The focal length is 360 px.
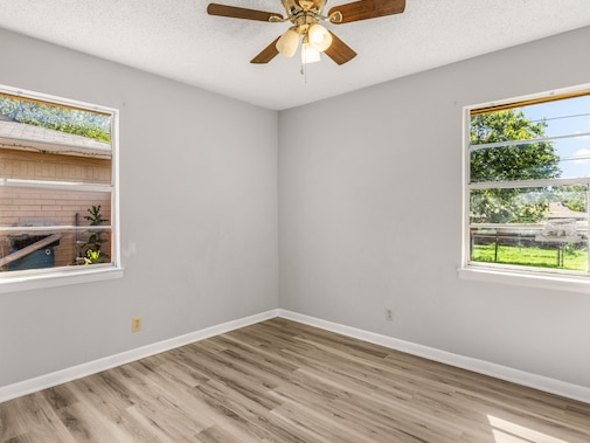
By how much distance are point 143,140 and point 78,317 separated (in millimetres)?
1659

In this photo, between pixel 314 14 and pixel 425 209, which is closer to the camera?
pixel 314 14

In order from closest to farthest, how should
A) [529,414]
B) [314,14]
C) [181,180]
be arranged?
[314,14]
[529,414]
[181,180]

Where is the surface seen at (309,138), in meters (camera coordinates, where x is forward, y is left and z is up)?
(4.41, -0.17, 1.02)

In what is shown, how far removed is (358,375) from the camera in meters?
3.06

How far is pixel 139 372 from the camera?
122 inches

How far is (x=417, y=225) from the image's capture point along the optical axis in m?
3.51

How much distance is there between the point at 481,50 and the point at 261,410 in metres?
3.30

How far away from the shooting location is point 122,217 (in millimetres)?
3244

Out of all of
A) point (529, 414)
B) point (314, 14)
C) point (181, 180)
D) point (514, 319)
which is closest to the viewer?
point (314, 14)

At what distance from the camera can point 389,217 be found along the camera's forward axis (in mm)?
3708

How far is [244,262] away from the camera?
172 inches

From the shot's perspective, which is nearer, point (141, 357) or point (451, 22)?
point (451, 22)

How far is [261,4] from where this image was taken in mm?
2286

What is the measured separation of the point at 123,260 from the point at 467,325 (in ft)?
10.3

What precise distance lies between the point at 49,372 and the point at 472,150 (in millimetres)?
3997

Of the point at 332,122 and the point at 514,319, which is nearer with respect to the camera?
the point at 514,319

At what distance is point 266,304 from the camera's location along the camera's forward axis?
15.3 ft

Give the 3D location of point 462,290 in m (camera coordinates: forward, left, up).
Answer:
(3.24, -1.48, -0.61)

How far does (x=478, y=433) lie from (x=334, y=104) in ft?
10.9

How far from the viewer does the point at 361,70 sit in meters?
3.37

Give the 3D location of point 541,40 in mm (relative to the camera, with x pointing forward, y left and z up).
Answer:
(2799, -1893, 1394)

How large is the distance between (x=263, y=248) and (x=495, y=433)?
302 cm
